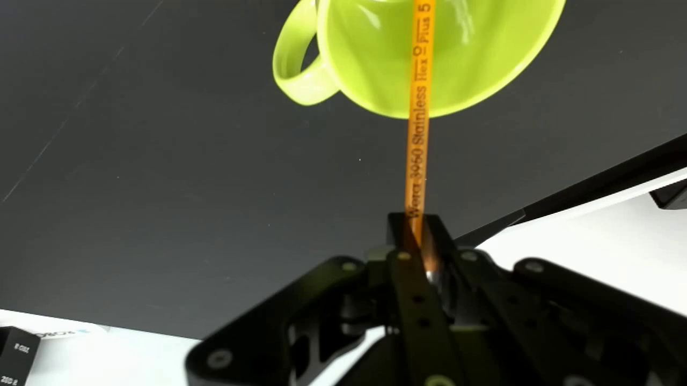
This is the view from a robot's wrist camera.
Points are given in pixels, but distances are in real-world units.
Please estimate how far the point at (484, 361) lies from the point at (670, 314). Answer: 2 inches
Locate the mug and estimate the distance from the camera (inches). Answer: (370, 80), 7 inches
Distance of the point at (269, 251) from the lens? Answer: 18 inches
